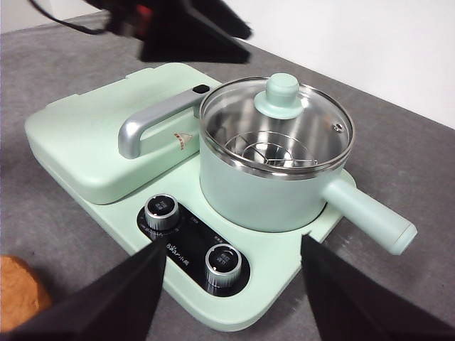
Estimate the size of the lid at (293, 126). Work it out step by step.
True size: about 15.3 cm
Edges: (202, 126), (353, 126)
Size in pixels = 353 - 202 = 151 px
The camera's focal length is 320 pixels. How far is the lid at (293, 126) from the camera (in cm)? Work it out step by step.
Depth = focal length * true size / size in pixels = 320 * 15.3 / 151 = 32.4 cm
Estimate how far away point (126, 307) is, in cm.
8.6
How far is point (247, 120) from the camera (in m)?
0.369
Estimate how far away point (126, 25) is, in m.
0.262
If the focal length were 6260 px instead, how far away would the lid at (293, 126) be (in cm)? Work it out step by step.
Depth = focal length * true size / size in pixels = 6260 * 15.3 / 151 = 634.3 cm
